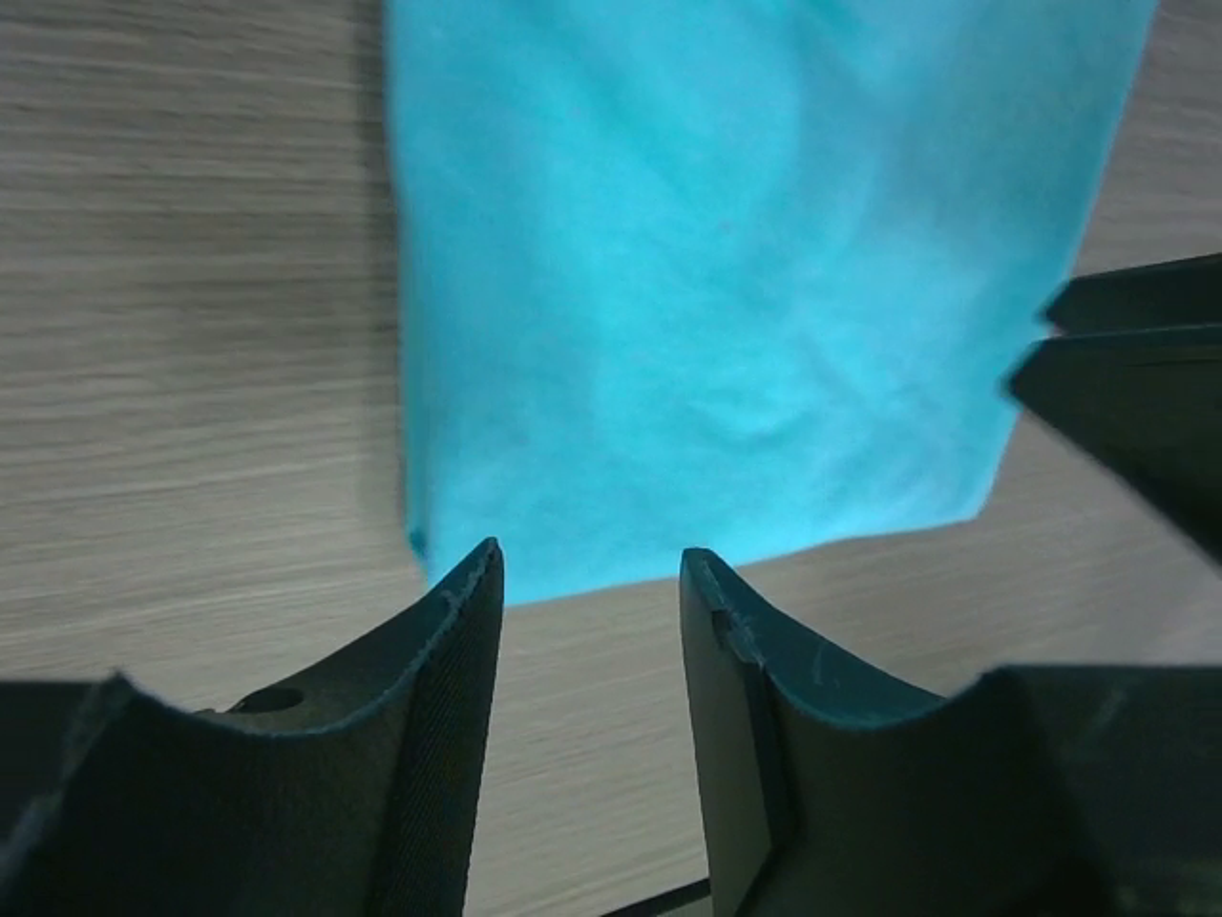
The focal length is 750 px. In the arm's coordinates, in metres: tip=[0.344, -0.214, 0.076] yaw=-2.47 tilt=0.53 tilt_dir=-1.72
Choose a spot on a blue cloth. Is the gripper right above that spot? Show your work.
Blue cloth: at (736, 249)
Going straight down, the gripper lands at: (519, 444)
Error right in the picture ~ 0.061 m
Error up in the picture ~ 0.043 m
Picture right, in the arm's axes = (cos(yaw), sin(yaw)) = (cos(-2.47), sin(-2.47)) = (-0.783, -0.622)
Picture up, in the arm's axes = (-sin(yaw), cos(yaw)) = (0.622, -0.783)
Move = error right * picture right + error up * picture up = 0.061 * (-0.783, -0.622) + 0.043 * (0.622, -0.783) = (-0.021, -0.072) m
New position = tip + move = (0.344, -0.214) + (-0.021, -0.072) = (0.323, -0.286) m
Length of the move = sqrt((-0.021)**2 + (-0.072)**2) = 0.075 m
Lined up (within 0.02 m)? 0.075 >= 0.02, so no
